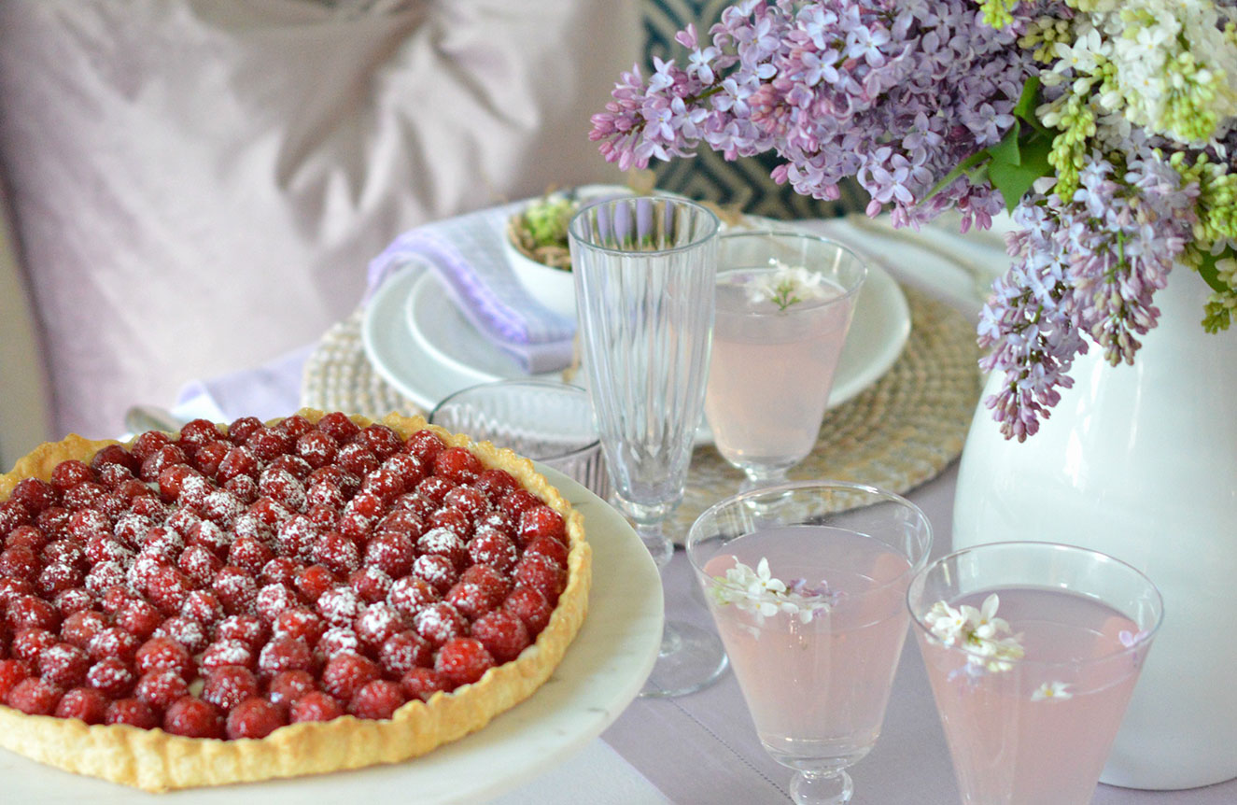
Question: Hey, how wide's the purple lilac flower at column 1083, row 279? Measure in millimeters.
Answer: 58

Question: Work out how far the purple lilac flower at column 1083, row 279 is from the camera's viewpoint. Measure in millimeters.
Answer: 639

Question: What would the white dinner plate at column 465, row 358 measure tip to tip? Measure in millimeters.
Answer: 300

